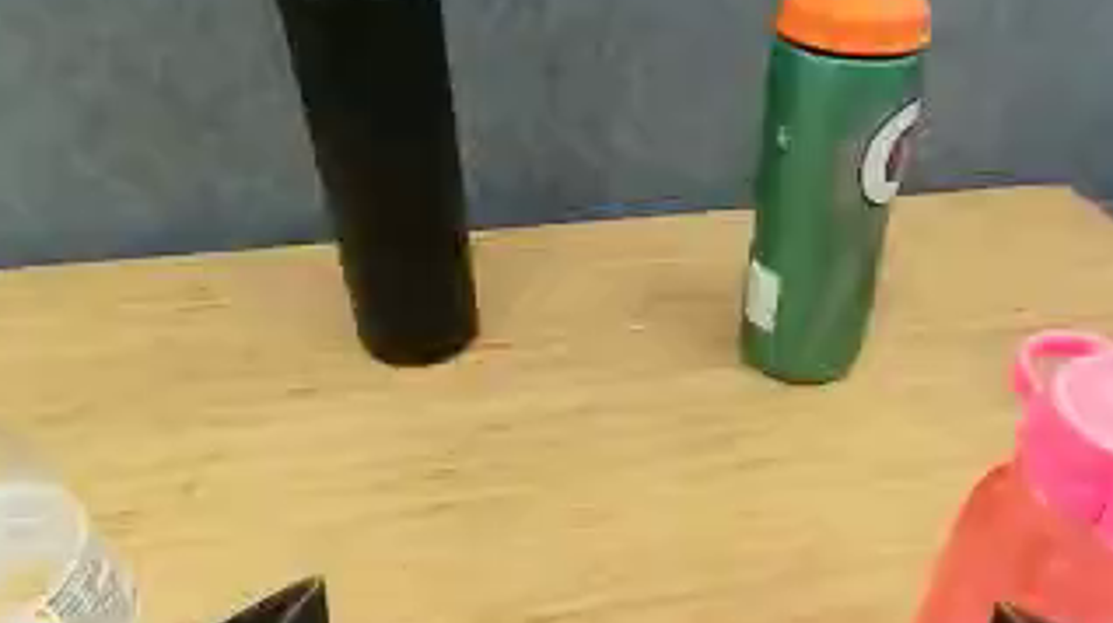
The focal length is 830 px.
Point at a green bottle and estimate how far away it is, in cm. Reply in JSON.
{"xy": [852, 26], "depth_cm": 36.9}
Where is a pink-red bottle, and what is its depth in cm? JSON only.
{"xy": [1079, 530], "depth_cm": 21.2}
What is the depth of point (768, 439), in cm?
45.8
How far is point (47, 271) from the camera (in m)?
0.570
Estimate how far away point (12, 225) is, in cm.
57.5
